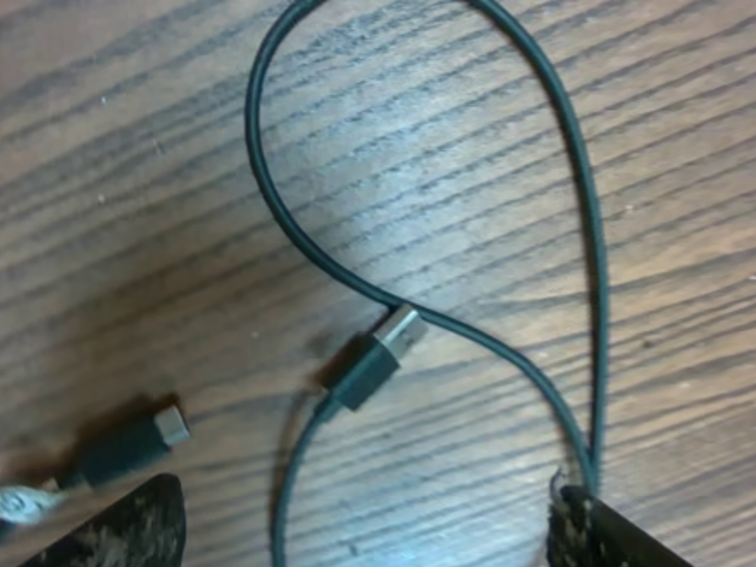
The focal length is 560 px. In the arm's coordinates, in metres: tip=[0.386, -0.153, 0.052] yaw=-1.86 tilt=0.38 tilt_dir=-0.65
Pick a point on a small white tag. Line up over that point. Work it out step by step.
Small white tag: pixel (19, 505)
Going straight down, the gripper lands at: (341, 414)
Offset right in the picture ≈ -0.082 m
Offset up in the picture ≈ -0.021 m
Picture right, in the arm's axes = (cos(yaw), sin(yaw)) = (cos(-1.86), sin(-1.86)) = (-0.285, -0.958)
Picture up, in the arm's axes = (-sin(yaw), cos(yaw)) = (0.958, -0.285)
Move = offset right * picture right + offset up * picture up = -0.082 * (-0.285, -0.958) + (-0.021) * (0.958, -0.285) = (0.003, 0.085) m
Goal = tip + move = (0.386, -0.153) + (0.003, 0.085) = (0.389, -0.068) m
Length of the move = sqrt(0.003^2 + 0.085^2) = 0.085 m
Lined up to begin with (within 0.02 m)? 0.085 >= 0.02, so no
